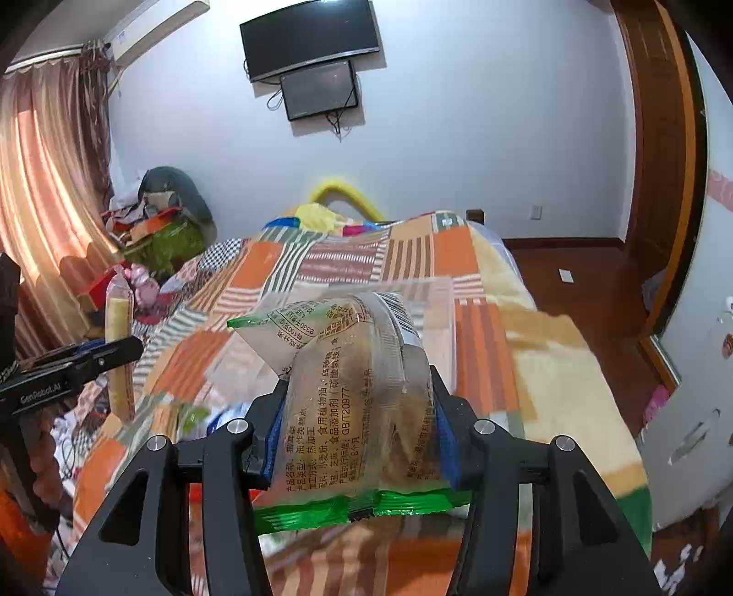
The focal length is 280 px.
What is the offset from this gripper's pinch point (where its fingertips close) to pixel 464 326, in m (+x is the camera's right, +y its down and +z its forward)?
(0.127, -0.011, 0.196)

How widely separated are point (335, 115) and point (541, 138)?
119.3cm

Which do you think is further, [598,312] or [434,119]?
[434,119]

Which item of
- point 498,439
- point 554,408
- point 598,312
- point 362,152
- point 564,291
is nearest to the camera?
point 498,439

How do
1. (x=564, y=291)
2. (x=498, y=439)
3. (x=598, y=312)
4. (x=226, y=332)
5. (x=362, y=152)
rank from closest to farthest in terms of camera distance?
(x=498, y=439) → (x=226, y=332) → (x=598, y=312) → (x=564, y=291) → (x=362, y=152)

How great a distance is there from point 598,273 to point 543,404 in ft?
5.52

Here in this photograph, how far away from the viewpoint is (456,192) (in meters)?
1.48

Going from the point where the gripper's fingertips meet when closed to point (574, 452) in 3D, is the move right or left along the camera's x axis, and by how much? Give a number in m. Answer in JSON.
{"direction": "right", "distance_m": 0.063}

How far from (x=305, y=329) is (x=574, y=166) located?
197.1 cm

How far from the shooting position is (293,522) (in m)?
0.07

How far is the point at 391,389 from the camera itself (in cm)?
9.2

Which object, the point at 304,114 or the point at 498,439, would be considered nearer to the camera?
the point at 498,439

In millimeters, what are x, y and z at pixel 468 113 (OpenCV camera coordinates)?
(592, -1028, 1188)

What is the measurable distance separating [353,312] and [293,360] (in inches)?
1.15

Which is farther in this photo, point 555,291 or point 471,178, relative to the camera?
point 471,178

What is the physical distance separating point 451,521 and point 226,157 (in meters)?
1.88

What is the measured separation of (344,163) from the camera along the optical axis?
1.44m

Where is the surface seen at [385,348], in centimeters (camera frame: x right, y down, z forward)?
(0.9, 1.5, 10.0)

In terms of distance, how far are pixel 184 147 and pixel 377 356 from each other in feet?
6.58

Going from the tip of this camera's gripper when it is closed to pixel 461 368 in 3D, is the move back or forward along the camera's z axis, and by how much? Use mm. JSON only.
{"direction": "forward", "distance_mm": 146}

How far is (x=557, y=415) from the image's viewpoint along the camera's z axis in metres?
0.20

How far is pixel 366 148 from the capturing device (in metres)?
1.38

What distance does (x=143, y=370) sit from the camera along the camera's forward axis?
459mm

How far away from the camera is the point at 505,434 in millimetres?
70

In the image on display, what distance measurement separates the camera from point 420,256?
64.9 centimetres

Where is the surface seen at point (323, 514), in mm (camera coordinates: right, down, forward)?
(-12, 72, 78)

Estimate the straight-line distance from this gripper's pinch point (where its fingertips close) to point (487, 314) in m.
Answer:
0.26
